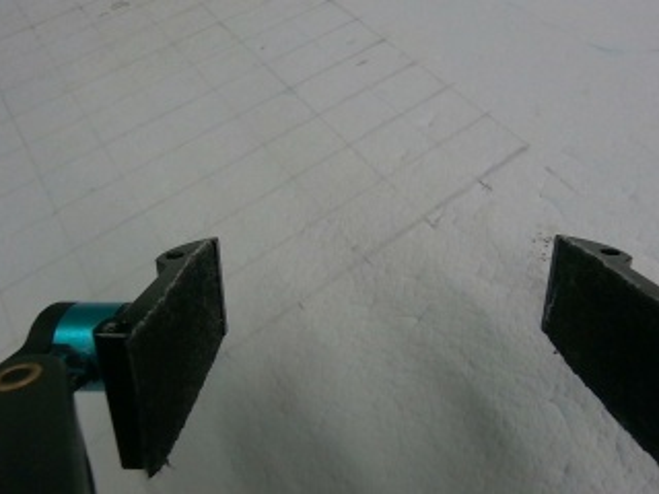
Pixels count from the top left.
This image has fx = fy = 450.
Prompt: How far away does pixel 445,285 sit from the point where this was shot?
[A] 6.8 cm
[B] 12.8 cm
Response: [B] 12.8 cm

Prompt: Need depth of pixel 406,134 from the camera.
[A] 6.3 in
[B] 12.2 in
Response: [A] 6.3 in

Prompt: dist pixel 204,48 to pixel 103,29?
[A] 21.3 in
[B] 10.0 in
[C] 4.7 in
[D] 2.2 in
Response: [D] 2.2 in

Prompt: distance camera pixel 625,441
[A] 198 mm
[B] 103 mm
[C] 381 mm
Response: [B] 103 mm

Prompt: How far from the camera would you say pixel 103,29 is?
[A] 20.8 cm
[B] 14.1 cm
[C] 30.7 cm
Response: [A] 20.8 cm

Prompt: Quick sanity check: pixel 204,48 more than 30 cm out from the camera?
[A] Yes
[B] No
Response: [B] No

